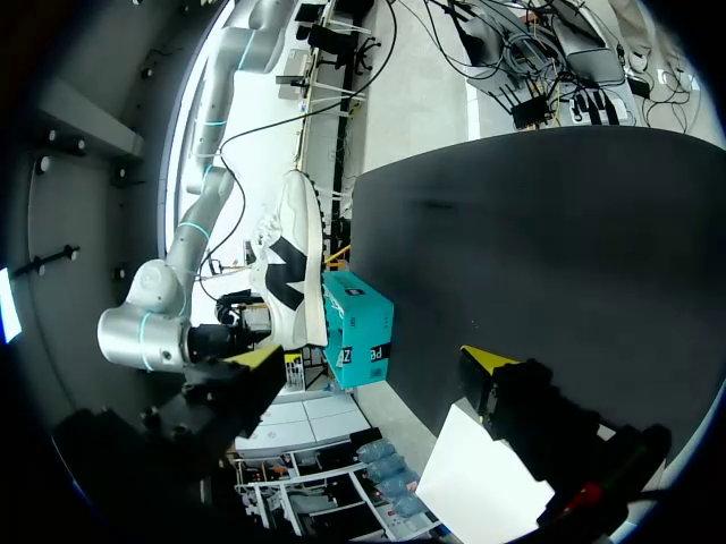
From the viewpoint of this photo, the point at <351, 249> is 3.3 feet away.
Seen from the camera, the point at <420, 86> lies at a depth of 5.4 feet.
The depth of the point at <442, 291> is 1.6 feet.
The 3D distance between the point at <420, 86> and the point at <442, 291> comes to 6.5 feet.
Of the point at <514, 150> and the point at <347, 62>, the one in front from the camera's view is the point at <514, 150>.
